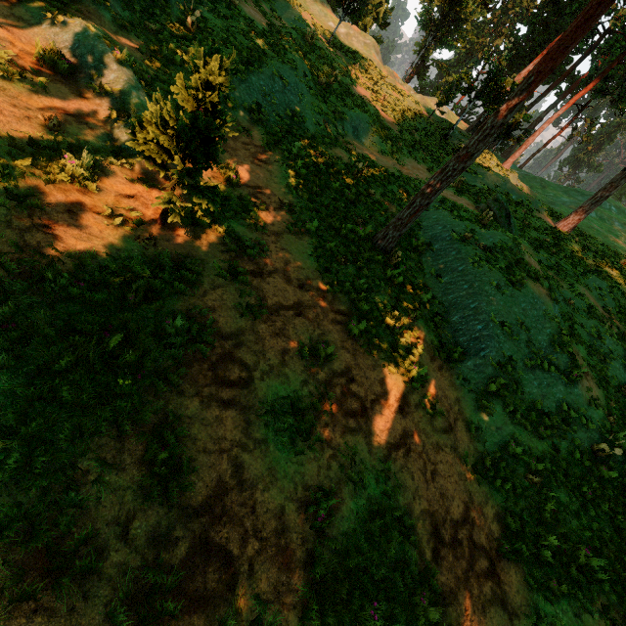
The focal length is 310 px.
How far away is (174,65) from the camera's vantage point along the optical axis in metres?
10.8

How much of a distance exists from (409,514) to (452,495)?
1581mm

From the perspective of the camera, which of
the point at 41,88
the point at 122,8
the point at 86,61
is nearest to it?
the point at 41,88

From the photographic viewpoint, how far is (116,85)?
26.4ft

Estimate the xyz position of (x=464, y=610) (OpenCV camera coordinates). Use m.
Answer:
(2.86, 5.63, 5.91)

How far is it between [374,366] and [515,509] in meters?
5.03

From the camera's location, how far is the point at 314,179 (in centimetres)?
1238

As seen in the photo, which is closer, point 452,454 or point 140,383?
point 140,383

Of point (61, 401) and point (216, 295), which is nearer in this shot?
point (61, 401)

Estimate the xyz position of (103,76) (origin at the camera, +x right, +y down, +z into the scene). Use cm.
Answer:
(-539, -607, 805)

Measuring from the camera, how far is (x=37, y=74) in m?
7.08

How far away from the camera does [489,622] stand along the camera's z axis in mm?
6039

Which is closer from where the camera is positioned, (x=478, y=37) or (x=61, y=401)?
(x=61, y=401)

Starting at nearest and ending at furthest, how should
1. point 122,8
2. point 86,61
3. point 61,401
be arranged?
1. point 61,401
2. point 86,61
3. point 122,8

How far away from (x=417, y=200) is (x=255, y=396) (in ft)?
28.4

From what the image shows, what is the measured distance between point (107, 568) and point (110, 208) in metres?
6.07

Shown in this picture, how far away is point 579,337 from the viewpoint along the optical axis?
14047mm

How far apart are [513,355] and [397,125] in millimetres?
20424

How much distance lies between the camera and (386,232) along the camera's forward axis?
1167cm

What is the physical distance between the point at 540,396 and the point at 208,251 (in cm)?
1132

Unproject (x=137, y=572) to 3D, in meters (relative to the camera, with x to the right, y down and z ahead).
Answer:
(-2.06, 3.04, 3.67)

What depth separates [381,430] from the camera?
7453 millimetres

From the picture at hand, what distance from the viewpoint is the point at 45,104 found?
6.88m
